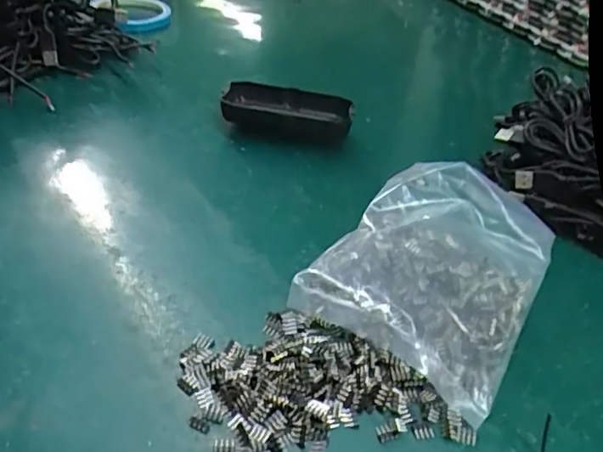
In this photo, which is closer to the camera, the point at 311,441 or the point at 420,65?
the point at 311,441

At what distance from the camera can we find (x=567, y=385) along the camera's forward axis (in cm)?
29.7

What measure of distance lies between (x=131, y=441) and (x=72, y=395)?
3.9cm

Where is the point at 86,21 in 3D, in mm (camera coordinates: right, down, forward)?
(-208, -197, 522)

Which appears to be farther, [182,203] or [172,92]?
[172,92]

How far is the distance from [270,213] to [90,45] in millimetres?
277

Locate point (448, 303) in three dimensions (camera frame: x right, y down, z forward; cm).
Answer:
(8.7, 4.6, 32.1)

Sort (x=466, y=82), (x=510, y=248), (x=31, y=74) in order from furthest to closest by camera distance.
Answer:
1. (x=466, y=82)
2. (x=31, y=74)
3. (x=510, y=248)

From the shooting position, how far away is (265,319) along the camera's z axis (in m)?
0.309

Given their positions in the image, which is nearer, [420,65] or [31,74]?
[31,74]

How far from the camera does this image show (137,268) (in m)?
0.332

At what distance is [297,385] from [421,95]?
0.827 metres

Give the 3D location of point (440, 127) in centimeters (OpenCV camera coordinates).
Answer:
(25.0, -17.8, 97.5)

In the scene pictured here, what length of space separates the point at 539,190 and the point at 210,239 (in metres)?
0.246

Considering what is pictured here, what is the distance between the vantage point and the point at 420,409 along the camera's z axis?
27.5cm

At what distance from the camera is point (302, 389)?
270 millimetres

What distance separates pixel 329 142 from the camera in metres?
0.470

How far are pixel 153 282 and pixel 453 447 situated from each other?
0.188 meters

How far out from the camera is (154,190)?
393 mm

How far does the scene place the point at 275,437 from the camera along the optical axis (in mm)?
253

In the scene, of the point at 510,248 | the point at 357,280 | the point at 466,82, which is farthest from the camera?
the point at 466,82

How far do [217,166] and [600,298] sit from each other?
28.8 centimetres

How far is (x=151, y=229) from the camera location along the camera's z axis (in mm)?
359
